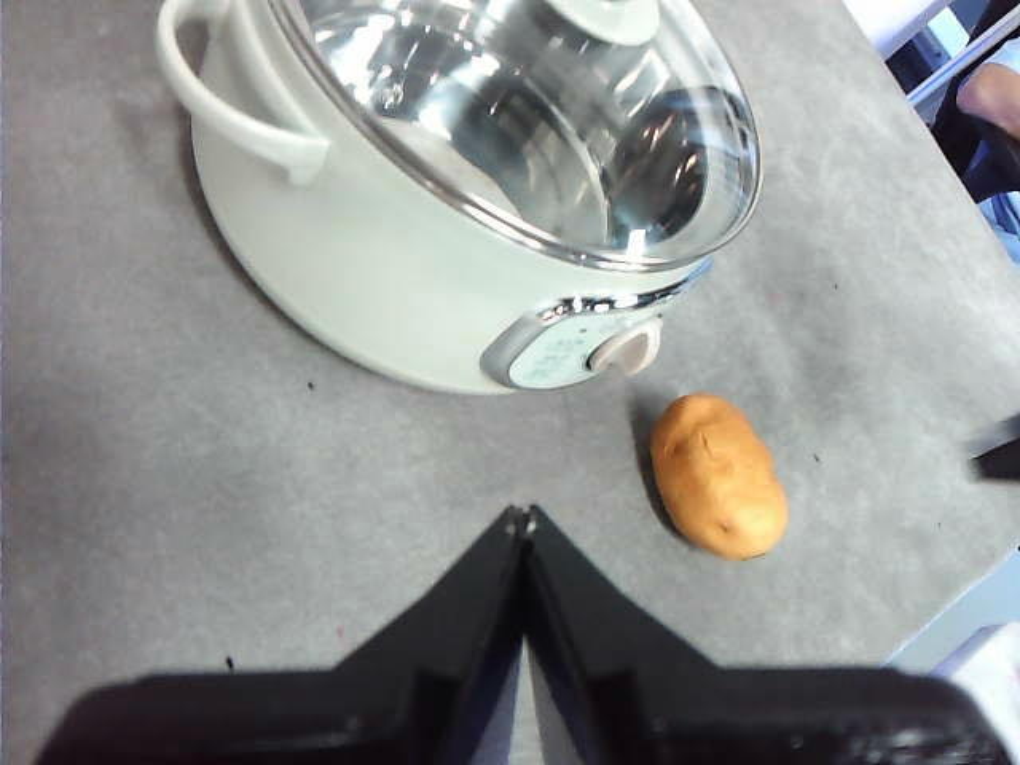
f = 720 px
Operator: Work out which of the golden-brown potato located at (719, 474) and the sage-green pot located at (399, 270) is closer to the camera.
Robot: The sage-green pot.
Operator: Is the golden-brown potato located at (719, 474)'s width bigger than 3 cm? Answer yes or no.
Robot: Yes.
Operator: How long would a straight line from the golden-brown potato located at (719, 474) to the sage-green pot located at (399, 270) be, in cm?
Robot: About 21 cm.
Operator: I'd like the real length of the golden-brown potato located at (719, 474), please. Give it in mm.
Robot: About 95 mm.
